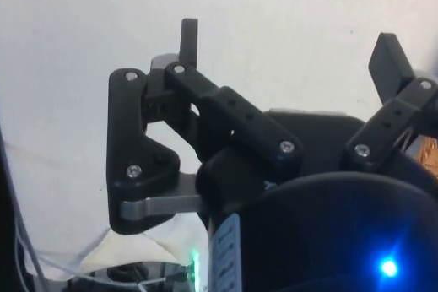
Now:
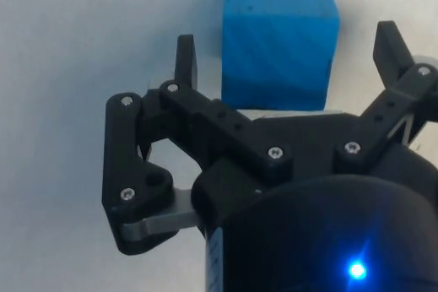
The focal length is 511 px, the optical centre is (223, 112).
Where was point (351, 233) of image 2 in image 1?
on the gripper
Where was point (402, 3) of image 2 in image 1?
out of view
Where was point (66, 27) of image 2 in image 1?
out of view
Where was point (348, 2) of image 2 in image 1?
out of view
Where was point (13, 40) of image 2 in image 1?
out of view
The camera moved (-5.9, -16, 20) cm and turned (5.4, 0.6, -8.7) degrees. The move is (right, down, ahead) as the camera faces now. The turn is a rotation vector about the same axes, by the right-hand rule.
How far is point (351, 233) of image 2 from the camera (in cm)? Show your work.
Match in image 1: it moves with the camera, so can't triangulate
Depth ~ 10.7 cm
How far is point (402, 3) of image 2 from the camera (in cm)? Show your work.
Match in image 1: out of view, so can't triangulate
Depth ~ 26.1 cm
